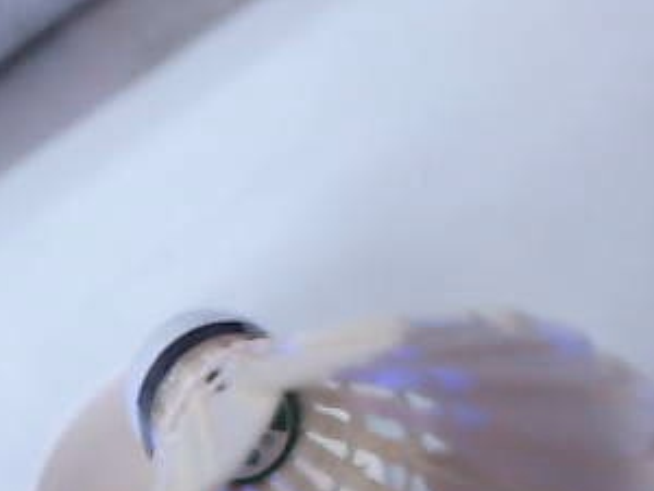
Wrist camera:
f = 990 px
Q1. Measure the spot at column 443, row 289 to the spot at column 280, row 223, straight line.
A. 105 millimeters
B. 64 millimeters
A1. B

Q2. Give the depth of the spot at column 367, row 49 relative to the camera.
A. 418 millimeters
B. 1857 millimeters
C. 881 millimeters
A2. A

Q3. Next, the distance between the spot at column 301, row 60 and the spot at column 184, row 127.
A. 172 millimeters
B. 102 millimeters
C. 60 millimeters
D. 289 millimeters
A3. C

